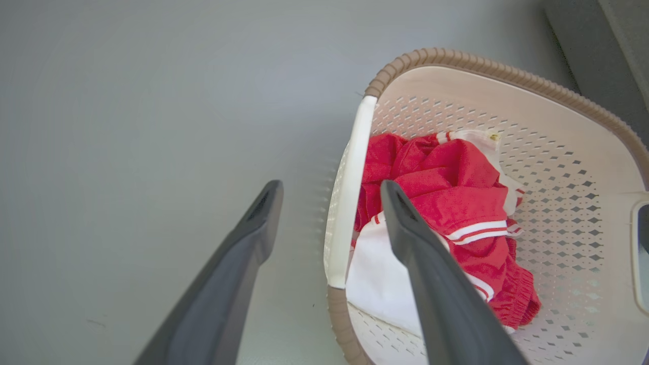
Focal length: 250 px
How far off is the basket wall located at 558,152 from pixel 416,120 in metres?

Just about 0.141 m.

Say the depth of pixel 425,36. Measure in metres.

Roughly 0.339 m from the viewpoint.

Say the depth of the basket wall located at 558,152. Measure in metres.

About 0.228 m.

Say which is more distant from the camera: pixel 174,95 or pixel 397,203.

Pixel 174,95 sits farther back.

